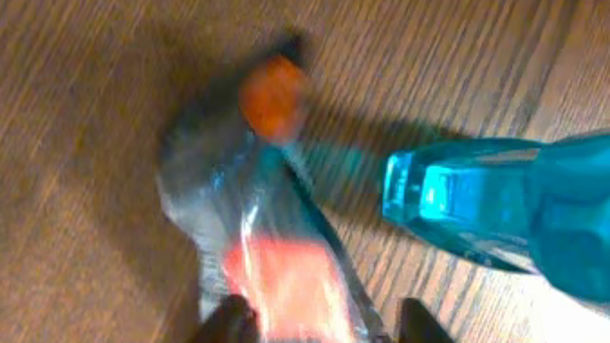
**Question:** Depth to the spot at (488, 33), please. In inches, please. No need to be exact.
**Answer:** Roughly 8 inches

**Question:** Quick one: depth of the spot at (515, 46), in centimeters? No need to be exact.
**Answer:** Roughly 21 centimeters

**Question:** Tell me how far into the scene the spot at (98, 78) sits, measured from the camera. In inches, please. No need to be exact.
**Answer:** Roughly 8 inches

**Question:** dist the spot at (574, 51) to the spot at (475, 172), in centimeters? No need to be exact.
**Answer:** Roughly 11 centimeters

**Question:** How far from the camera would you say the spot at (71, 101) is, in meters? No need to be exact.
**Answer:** Roughly 0.19 meters

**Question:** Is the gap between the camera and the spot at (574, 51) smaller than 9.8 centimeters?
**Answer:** No

